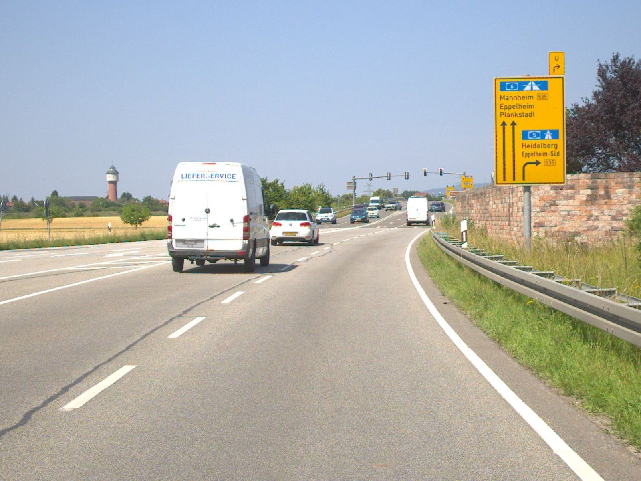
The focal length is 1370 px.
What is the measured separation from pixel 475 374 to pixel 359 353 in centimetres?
225

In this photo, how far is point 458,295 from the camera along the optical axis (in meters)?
24.2

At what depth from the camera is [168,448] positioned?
8.92 meters

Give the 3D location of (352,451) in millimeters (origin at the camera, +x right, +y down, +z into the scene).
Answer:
(207, 1346, 8839)

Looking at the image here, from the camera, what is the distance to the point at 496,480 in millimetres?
7800

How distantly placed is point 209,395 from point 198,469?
3.16 metres

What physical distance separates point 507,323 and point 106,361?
19.1 ft

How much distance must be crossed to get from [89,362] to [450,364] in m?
3.61

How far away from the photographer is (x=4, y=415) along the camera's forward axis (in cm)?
1014

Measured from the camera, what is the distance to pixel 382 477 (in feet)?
26.1

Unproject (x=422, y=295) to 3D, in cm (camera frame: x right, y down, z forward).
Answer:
(182, 97, 2456)

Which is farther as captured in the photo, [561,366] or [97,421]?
[561,366]

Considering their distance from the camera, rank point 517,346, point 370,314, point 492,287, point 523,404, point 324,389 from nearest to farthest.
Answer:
point 523,404 < point 324,389 < point 517,346 < point 370,314 < point 492,287

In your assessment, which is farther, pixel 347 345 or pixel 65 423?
pixel 347 345

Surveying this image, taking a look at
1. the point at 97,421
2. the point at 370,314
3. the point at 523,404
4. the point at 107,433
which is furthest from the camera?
the point at 370,314

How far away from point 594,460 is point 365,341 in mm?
7616

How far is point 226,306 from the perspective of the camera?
70.7 feet

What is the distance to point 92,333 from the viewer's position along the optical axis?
1686 centimetres

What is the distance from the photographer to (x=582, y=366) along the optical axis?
12.8 metres

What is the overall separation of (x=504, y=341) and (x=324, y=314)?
455 centimetres

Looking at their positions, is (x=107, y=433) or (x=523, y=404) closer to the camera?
(x=107, y=433)

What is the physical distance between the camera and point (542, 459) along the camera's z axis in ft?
28.0

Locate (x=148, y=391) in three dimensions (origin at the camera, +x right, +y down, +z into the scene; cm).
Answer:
(-145, 126, 1157)
